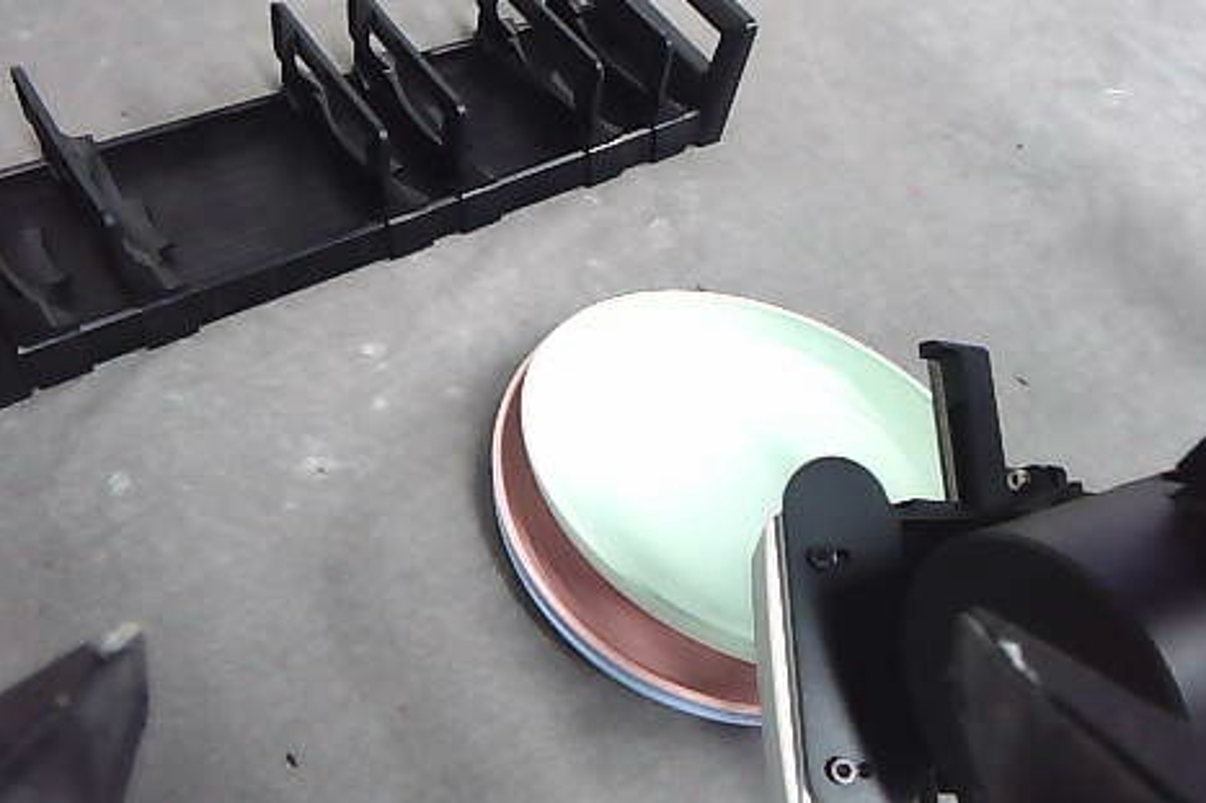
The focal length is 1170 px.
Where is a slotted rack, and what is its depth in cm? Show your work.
Location: (300, 169)
Opposite edges: (282, 1), (378, 260)
Apparent size = sqrt((378 - 282)^2 + (260 - 1)^2) = 276 px
Actual size ≈ 13.2 cm
Distance from the camera = focal length * actual size / apparent size = 1170 * 13.2 / 276 = 56.0 cm
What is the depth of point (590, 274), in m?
0.588
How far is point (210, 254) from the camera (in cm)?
55.0
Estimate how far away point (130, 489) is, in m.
0.475
